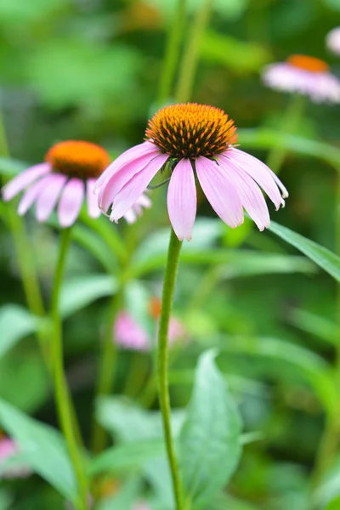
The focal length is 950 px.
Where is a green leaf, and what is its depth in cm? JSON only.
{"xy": [208, 435], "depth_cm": 42.3}
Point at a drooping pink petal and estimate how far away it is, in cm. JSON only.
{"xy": [182, 200], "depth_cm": 34.2}
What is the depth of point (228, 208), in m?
0.343
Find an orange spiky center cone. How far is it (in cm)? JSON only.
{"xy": [191, 131], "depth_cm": 36.7}
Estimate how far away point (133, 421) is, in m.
0.585
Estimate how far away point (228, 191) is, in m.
0.346
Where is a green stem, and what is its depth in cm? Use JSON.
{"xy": [60, 376], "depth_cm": 48.3}
